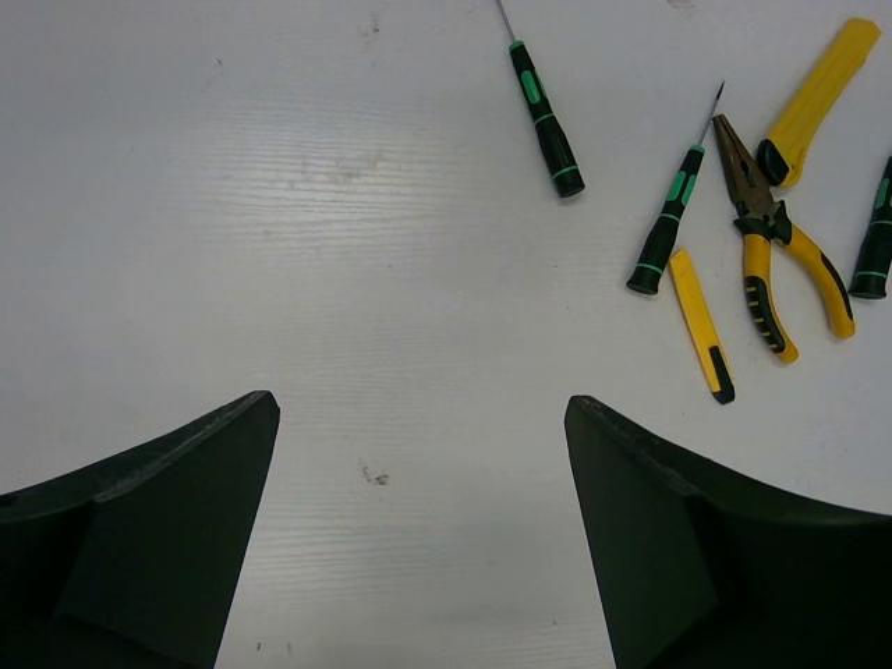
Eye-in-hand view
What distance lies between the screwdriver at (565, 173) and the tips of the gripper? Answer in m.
0.224
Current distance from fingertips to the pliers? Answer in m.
0.291
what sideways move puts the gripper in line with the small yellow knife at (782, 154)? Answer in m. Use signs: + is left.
-0.217
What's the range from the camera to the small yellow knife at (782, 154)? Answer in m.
0.334
